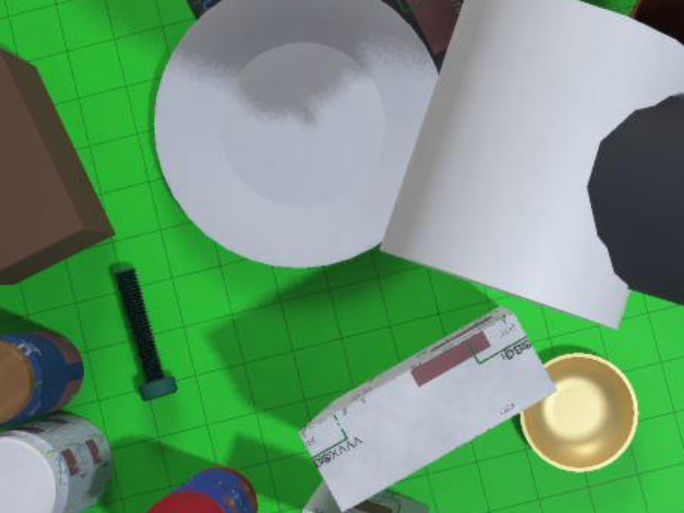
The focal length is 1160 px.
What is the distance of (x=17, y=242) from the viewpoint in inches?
36.99

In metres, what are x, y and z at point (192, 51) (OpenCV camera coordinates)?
(-0.128, -0.176, 1.000)

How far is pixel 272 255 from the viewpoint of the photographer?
98.7cm

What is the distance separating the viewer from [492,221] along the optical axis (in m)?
0.427

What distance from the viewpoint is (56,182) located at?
93.8 cm

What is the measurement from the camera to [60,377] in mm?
957

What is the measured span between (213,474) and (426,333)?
8.35 inches

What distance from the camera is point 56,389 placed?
3.117ft

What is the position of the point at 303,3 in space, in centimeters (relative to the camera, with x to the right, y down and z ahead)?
(-3.3, -21.8, 99.5)

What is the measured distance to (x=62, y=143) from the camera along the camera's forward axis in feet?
3.264

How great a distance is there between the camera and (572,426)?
0.974 m

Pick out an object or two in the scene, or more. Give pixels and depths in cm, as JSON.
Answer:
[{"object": "plate", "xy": [293, 120], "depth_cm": 100.4}]
